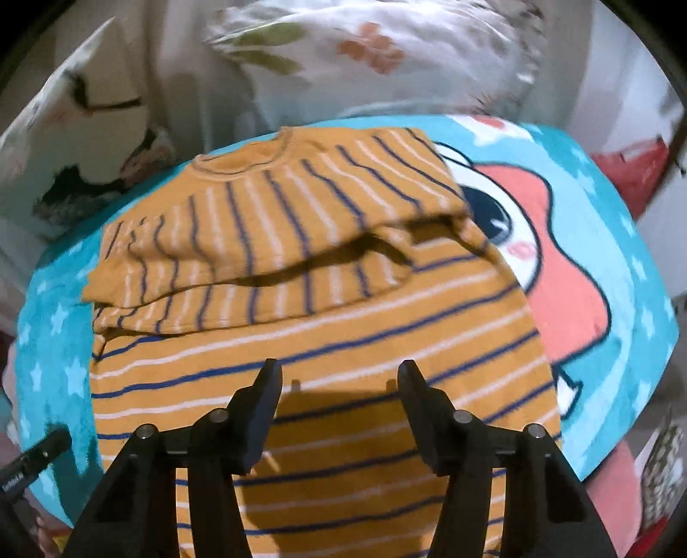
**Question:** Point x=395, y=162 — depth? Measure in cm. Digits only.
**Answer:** 22.9

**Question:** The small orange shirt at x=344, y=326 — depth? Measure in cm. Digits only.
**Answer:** 20.5

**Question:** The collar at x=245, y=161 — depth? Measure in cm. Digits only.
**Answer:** 28.3

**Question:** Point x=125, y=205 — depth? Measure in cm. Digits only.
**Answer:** 29.0

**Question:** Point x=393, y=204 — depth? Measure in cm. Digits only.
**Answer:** 19.2

